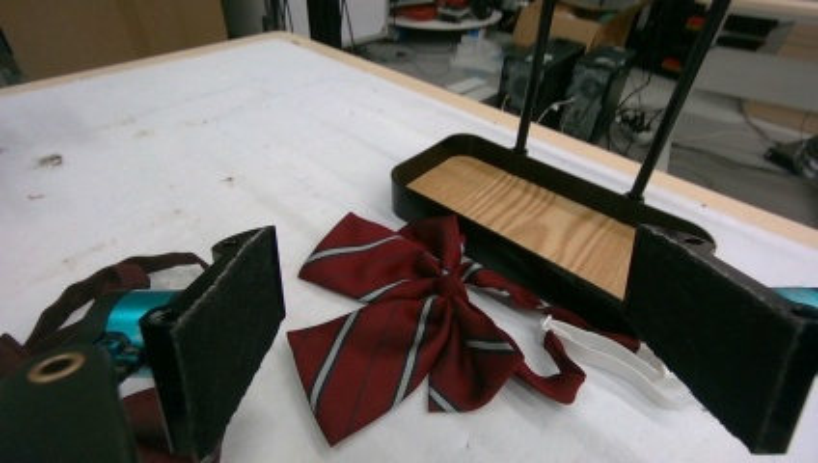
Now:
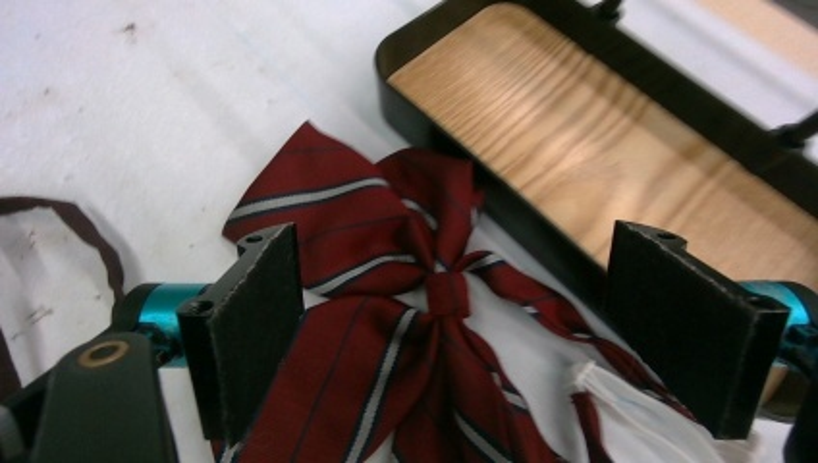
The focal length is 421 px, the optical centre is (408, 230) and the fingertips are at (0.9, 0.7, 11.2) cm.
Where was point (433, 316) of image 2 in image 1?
[445, 297]
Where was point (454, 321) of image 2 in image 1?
[459, 297]
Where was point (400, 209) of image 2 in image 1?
[415, 249]
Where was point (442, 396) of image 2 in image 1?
[458, 343]
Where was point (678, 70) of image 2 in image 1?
[570, 174]
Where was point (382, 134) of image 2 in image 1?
[395, 221]
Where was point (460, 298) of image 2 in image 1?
[460, 286]
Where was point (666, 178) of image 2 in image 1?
[575, 228]
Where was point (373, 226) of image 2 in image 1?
[398, 260]
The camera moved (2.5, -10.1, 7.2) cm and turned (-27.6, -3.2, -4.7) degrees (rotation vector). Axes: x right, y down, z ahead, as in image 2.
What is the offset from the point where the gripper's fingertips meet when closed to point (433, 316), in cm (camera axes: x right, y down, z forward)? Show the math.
Same point in image 1: (445, 297)
Lens distortion: small
Corrected for the turn = (445, 297) rotated by (27.6, 3.2, 4.7) degrees = (474, 93)
Parallax in y = 93 - 316 = -223 px
Pixels from centre = 93 - 230 = -137 px
Depth = (focal length * move down - pixels from centre * move ahead) / parallax = (421 * (-10.1) - (-137) * 7.2) / (-223) = (-4252.1 - (-986.4)) / (-223) = -3265.7 / (-223) = 14.6 cm
Right of the camera = (x - centre x) * depth / focal length = (433 - 408) * 14.6 / 421 = 0.9 cm
Down from the camera = (y - centre y) * depth / focal length = (316 - 230) * 14.6 / 421 = 3.0 cm
From the fingertips = (right, down, depth) - fingertips = (0.9, 3.0, 14.6) - (0.9, 0.7, 11.2) = (0.0, 2.3, 3.4) cm
Would the fingertips close on that exact spot? no
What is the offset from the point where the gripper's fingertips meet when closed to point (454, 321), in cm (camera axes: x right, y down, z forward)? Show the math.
Same point in image 1: (459, 297)
Lens distortion: small
Corrected for the turn = (459, 297) rotated by (27.6, 3.2, 4.7) degrees = (489, 94)
Parallax in y = 94 - 321 = -227 px
Pixels from centre = 94 - 230 = -136 px
Depth = (focal length * move down - pixels from centre * move ahead) / parallax = (421 * (-10.1) - (-136) * 7.2) / (-227) = (-4252.1 - (-979.2)) / (-227) = -3272.9 / (-227) = 14.4 cm
Right of the camera = (x - centre x) * depth / focal length = (454 - 408) * 14.4 / 421 = 1.6 cm
Down from the camera = (y - centre y) * depth / focal length = (321 - 230) * 14.4 / 421 = 3.1 cm
From the fingertips = (right, down, depth) - fingertips = (1.6, 3.1, 14.4) - (0.9, 0.7, 11.2) = (0.7, 2.4, 3.2) cm
Would the fingertips close on that exact spot? no
